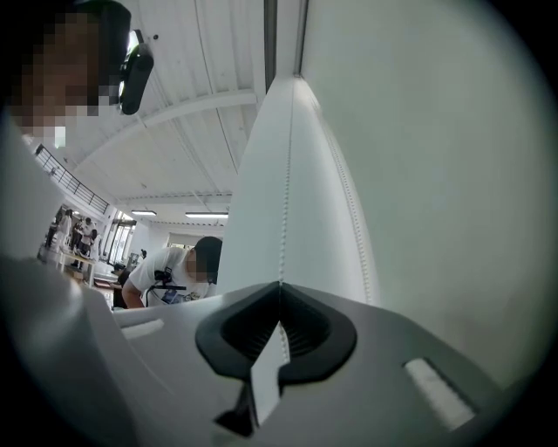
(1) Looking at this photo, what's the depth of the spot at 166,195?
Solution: 2.596 meters
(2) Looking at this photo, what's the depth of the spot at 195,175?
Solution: 2.089 meters
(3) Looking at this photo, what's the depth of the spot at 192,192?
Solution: 2.529 meters
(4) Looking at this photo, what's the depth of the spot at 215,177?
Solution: 2.157 meters
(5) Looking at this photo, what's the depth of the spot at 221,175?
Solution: 2.119 meters
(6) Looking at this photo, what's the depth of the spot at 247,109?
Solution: 1.159 meters
